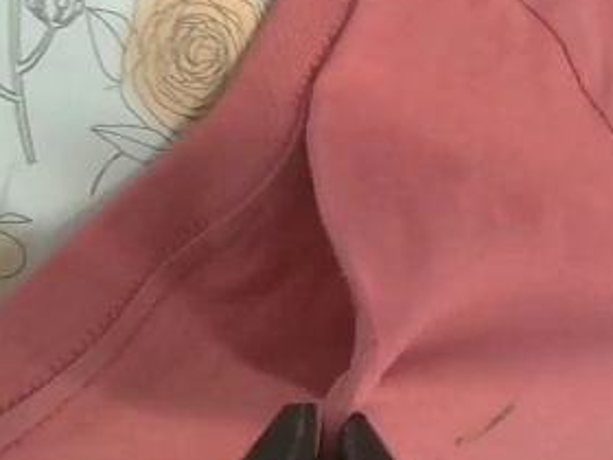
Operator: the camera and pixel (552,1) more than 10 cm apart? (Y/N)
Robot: Y
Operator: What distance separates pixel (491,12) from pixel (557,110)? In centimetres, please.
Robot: Roughly 3.6 cm
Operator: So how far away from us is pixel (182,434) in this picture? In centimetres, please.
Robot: Roughly 21.0 cm
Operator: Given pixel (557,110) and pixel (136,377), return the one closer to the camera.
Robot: Pixel (136,377)
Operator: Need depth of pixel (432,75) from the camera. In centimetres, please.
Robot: Roughly 22.8 cm
